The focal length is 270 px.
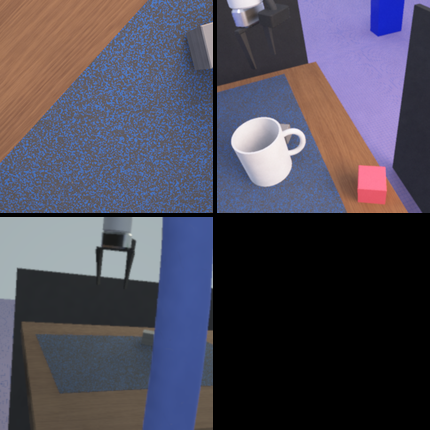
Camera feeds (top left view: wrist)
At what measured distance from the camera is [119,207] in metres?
0.228

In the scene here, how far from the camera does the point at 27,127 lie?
21.8cm

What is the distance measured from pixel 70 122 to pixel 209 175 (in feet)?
0.413

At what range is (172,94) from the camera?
0.221 metres

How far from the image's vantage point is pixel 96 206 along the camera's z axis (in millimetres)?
227

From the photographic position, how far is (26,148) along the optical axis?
0.718ft

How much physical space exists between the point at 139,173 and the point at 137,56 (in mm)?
97

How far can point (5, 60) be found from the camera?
8.32 inches

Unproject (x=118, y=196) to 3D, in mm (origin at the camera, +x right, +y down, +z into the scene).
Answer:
(10, 77, 227)

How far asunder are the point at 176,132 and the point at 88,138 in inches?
2.91

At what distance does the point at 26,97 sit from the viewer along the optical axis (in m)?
0.215

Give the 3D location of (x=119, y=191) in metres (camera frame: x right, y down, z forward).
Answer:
(0.011, 0.072, 0.227)

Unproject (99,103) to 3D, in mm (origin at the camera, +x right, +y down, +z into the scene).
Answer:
(-6, -2, 218)

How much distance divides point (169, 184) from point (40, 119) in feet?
0.399

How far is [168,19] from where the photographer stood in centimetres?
21.4

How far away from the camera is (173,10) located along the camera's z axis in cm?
21.4
